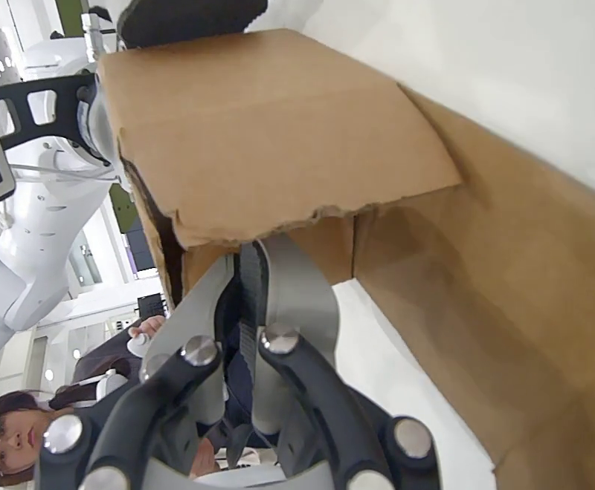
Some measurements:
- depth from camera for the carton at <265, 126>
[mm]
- About 87mm.
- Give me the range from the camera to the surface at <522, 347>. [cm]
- About 8.3cm.
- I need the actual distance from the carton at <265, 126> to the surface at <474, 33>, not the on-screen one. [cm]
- About 4.8cm.
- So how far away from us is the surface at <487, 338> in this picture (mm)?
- About 93mm.
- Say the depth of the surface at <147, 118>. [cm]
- About 8.5cm.
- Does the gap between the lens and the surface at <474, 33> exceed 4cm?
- Yes.
